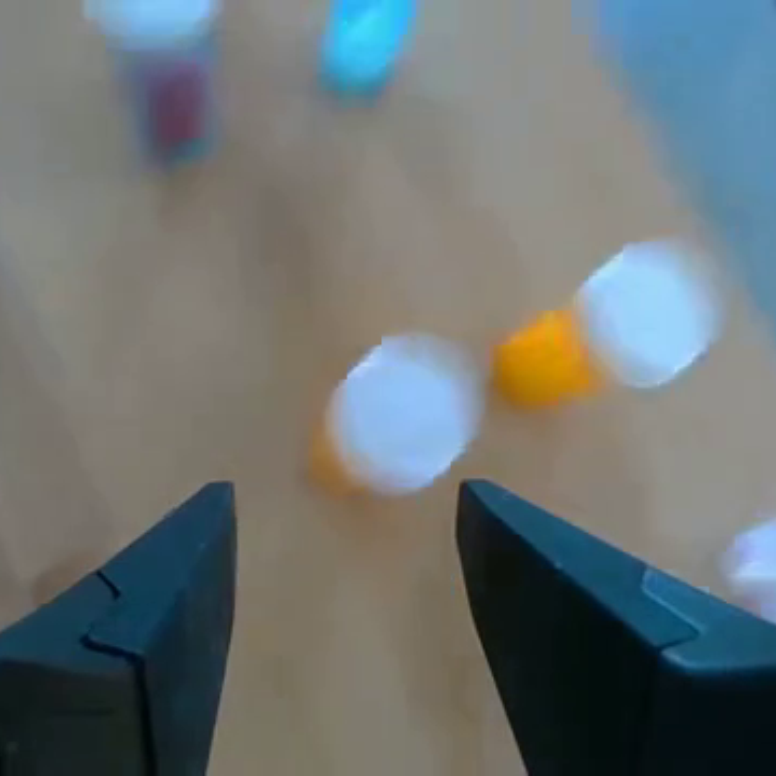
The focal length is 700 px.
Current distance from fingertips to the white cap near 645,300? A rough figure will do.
About 8 centimeters from the white cap near 645,300.
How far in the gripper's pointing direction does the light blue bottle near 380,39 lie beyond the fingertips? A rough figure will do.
The light blue bottle near 380,39 is 11 centimeters ahead.
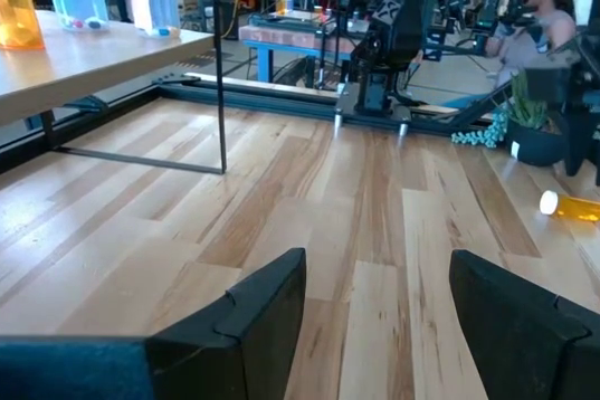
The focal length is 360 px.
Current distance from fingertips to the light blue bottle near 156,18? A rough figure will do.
About 30 centimeters from the light blue bottle near 156,18.
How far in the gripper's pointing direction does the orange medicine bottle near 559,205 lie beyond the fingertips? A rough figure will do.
The orange medicine bottle near 559,205 is 29 centimeters ahead.
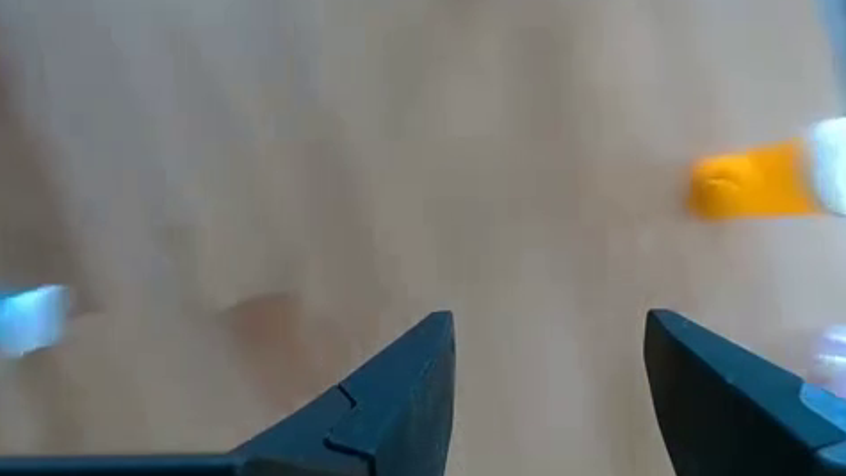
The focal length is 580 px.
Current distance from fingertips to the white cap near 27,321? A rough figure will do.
About 26 centimeters from the white cap near 27,321.
